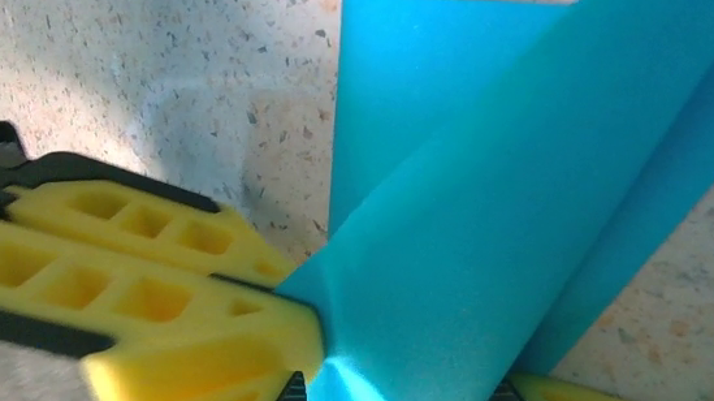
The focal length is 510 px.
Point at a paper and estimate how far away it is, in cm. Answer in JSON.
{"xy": [501, 126], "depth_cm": 6.9}
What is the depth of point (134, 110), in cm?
17.1
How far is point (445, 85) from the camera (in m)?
0.083
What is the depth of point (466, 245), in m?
0.076
